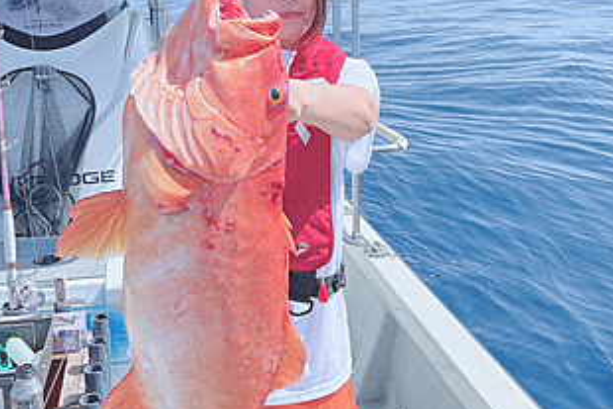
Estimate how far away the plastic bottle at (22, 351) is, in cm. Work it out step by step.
Opposite edges: (9, 338), (31, 365)
Physical size: about 13.3 cm
Size in the image = sqrt((31 - 9)^2 + (365 - 338)^2) = 35 px
Focal length: about 680 px
Distance from the camera = focal length * physical size / size in the image = 680 * 13.3 / 35 = 258.4 cm
